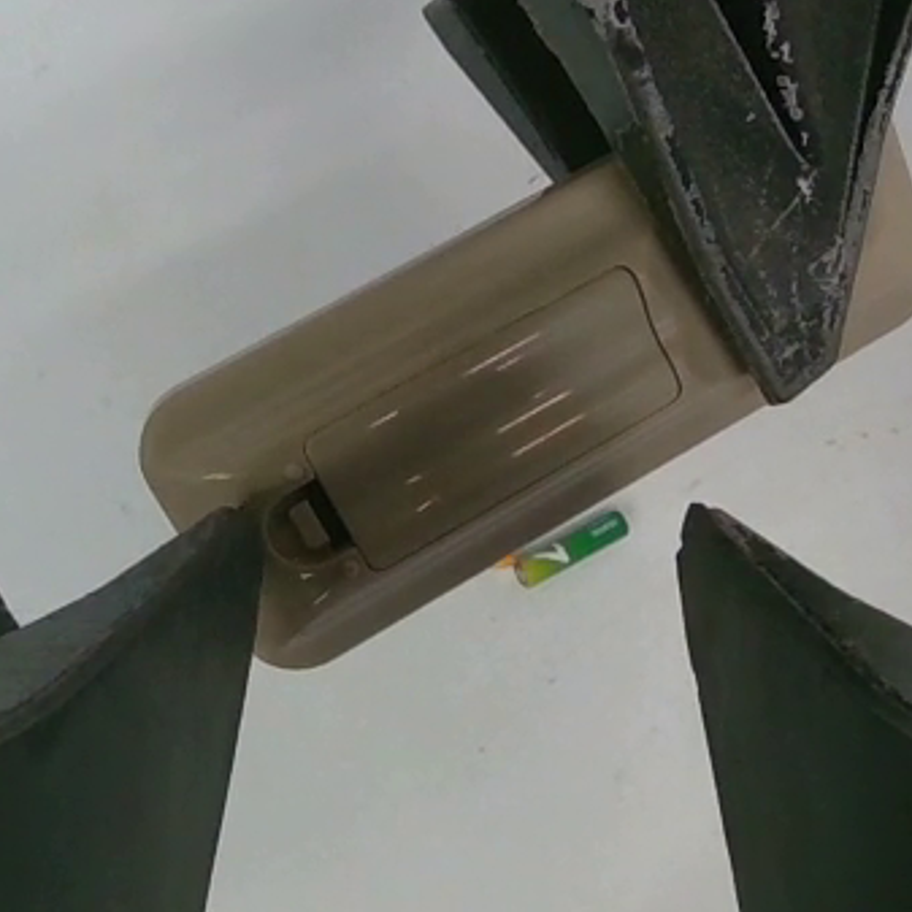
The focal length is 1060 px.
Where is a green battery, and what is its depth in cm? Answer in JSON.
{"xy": [545, 564], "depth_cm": 36.7}
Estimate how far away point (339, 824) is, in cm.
33.5
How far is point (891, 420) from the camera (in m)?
0.42
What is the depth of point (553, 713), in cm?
36.1
